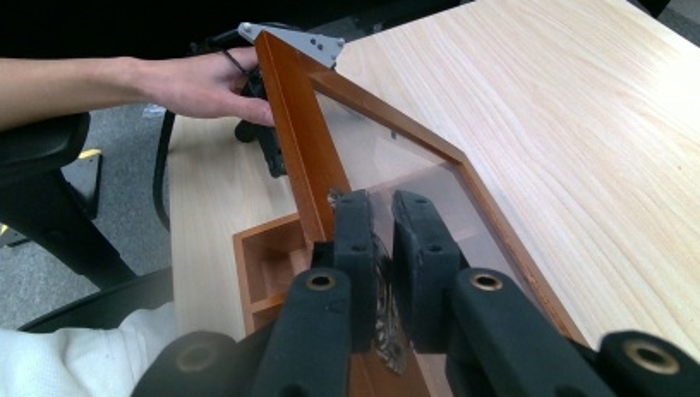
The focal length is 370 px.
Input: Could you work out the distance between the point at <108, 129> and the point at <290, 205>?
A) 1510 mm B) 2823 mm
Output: A
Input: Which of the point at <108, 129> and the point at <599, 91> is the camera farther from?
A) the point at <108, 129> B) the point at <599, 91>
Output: A
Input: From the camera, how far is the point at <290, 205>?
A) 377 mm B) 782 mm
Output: A
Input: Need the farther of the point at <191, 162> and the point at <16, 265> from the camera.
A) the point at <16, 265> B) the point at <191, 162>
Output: A
